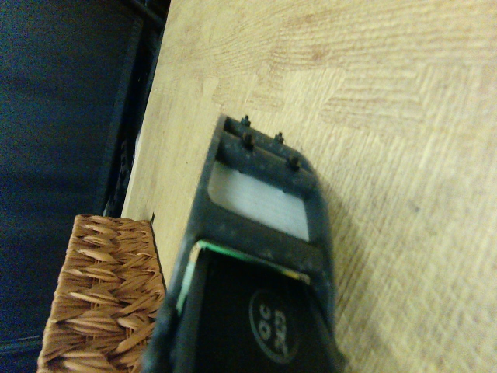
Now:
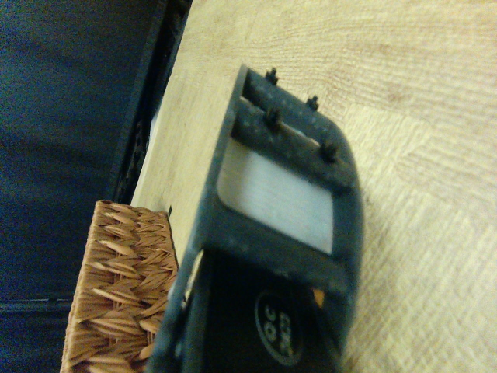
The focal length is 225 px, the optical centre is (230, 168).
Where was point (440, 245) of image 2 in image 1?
[358, 167]
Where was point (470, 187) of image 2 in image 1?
[377, 110]
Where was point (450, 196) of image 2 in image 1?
[362, 123]
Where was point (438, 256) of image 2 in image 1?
[357, 178]
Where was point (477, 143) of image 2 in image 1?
[380, 71]
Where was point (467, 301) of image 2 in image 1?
[386, 211]
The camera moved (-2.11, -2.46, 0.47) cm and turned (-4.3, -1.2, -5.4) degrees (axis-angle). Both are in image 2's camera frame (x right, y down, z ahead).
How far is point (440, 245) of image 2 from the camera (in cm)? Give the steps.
In image 1: (358, 167)
Lens distortion: too large to triangulate
Depth by eye ≈ 6.5 cm
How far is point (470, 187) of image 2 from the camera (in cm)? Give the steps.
In image 1: (377, 110)
Lens distortion: too large to triangulate
Depth by eye ≈ 6.3 cm
